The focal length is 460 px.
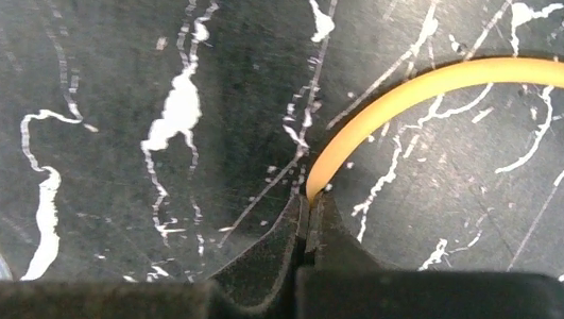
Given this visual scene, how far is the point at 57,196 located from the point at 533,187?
0.159 metres

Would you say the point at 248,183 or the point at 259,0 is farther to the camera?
the point at 248,183

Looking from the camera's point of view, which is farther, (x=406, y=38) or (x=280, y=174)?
(x=280, y=174)

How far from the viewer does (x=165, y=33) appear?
0.448ft

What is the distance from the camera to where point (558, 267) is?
158mm

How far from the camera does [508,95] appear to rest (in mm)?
134

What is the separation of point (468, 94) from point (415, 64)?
1.9 cm

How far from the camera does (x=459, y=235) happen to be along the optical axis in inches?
6.14

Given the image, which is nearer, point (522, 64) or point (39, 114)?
point (522, 64)

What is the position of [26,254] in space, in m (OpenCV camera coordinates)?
(-0.090, 0.033, 0.174)

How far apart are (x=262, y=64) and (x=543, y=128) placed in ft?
0.296

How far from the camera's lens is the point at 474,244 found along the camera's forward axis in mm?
157

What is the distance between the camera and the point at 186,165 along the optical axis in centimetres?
15.4

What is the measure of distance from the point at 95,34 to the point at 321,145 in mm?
74

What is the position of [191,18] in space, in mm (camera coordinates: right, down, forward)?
(-25, -40, 134)

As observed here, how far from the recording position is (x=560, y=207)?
149 mm

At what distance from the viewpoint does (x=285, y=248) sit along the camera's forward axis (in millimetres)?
98

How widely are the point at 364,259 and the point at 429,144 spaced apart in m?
0.066

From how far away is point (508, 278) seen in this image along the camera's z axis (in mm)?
32

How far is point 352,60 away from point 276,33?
0.023m

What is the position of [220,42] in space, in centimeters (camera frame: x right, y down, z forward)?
(-1.8, -3.4, 13.6)
